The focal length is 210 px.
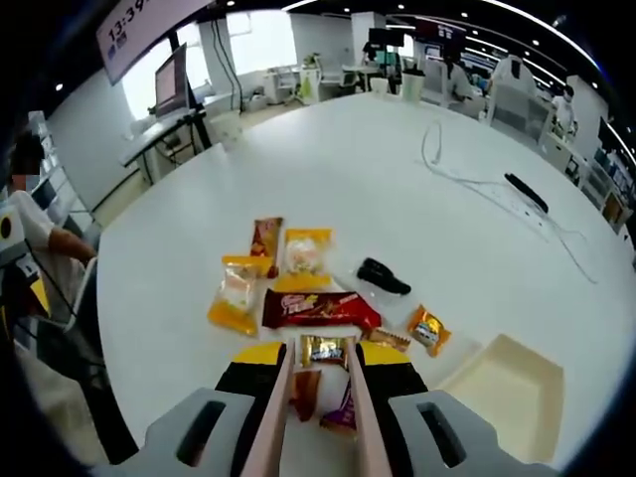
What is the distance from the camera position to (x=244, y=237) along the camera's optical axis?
237 mm

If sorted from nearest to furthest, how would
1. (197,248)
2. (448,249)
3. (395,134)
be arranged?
(448,249), (197,248), (395,134)

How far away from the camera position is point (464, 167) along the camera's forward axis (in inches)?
12.15

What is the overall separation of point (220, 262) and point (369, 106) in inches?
25.56

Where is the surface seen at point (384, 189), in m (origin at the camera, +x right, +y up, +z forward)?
(0.086, 0.078, 0.273)

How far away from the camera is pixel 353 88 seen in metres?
2.902

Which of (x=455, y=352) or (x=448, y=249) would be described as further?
(x=448, y=249)

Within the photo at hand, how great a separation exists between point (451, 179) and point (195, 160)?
55.7 cm

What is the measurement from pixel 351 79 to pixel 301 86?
0.934 meters

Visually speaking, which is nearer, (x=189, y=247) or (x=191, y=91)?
(x=189, y=247)

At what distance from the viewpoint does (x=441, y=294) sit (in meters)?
0.171

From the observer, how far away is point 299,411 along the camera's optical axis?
10.9 centimetres

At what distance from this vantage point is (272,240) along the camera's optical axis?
213 mm

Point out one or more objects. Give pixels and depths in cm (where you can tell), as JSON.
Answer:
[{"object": "small gold-wrapped snack", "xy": [323, 348], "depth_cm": 15.2}, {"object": "large white round worktop", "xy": [418, 210], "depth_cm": 24.2}, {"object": "brown wrapper", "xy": [262, 237], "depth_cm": 21.8}, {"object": "orange-gold sweet", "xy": [427, 327], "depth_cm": 14.4}, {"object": "cream container", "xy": [509, 397]}, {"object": "dark red chocolate bar wrapper", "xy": [319, 306], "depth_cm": 16.4}]

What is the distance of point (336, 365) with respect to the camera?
144mm

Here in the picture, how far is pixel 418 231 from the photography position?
221 millimetres

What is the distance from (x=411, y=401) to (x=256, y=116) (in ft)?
13.512

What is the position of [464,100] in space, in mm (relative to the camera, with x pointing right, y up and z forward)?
(1327, 1351, 1256)
